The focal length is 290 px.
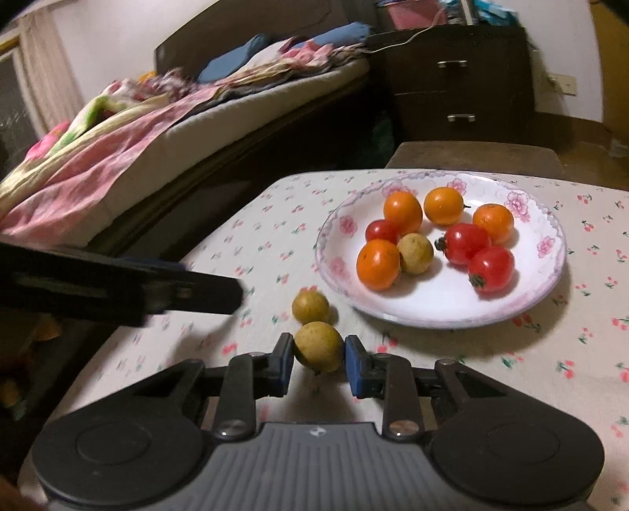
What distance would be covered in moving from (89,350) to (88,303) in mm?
250

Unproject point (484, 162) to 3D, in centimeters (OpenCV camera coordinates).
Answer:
(23.4, -15.5, 34.2)

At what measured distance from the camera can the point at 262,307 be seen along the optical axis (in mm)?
228

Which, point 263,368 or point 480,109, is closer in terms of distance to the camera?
point 263,368

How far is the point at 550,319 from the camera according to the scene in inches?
5.57

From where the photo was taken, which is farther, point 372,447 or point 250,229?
point 250,229

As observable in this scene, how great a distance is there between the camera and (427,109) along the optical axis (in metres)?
0.846

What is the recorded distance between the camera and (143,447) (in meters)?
0.043

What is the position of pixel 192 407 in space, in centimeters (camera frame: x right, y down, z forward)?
(-3.4, 3.6, 6.8)

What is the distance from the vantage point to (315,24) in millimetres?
958

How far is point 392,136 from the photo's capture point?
0.948m

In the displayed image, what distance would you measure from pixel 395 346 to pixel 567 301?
12.7 cm

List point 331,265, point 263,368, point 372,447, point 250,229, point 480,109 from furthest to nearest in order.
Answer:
point 480,109 > point 250,229 > point 331,265 > point 263,368 > point 372,447

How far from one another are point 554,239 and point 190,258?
35.1cm

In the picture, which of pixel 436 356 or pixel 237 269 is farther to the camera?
pixel 237 269

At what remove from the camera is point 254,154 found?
44.1 cm

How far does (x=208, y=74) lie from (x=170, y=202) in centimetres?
126.8

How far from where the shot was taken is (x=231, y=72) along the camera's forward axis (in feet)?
3.512

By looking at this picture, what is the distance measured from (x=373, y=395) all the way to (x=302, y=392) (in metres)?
0.076

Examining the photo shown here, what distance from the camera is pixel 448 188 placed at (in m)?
0.219

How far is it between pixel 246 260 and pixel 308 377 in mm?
153

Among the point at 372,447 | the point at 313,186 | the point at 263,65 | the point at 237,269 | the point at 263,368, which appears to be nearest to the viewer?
the point at 372,447

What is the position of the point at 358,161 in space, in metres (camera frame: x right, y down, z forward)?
(0.119, -0.323, 0.798)
